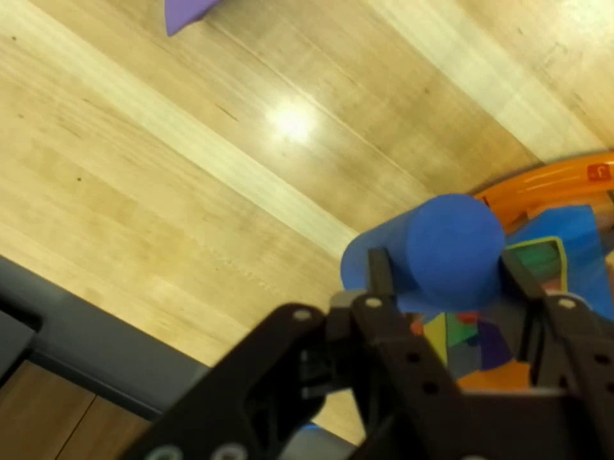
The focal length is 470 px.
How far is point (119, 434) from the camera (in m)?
2.20
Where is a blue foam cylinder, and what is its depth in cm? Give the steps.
Location: (442, 240)
Opposite edges: (420, 205), (426, 313)
Size in the image = sqrt((426 - 420)^2 + (313 - 205)^2) = 108 px
True size: about 3.6 cm
Distance = focal length * true size / size in the image = 470 * 3.6 / 108 = 15.7 cm
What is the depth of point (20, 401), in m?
2.02
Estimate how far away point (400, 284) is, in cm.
15.7
